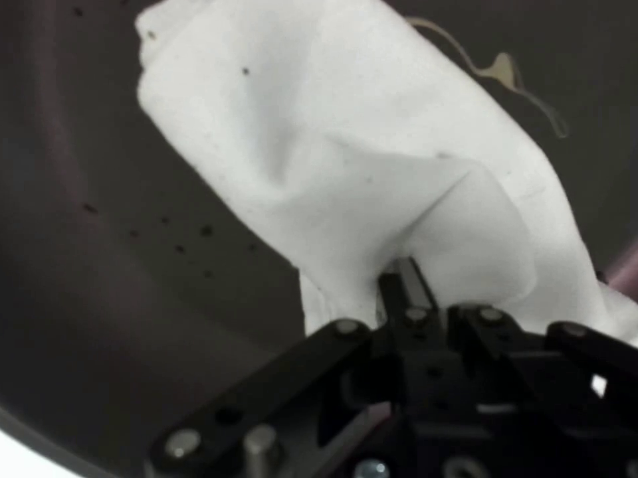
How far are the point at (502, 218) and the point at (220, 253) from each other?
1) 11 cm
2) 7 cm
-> 1
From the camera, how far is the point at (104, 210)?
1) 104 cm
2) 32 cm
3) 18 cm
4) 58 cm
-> 3
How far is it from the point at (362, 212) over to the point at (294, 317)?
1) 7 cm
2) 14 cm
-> 1
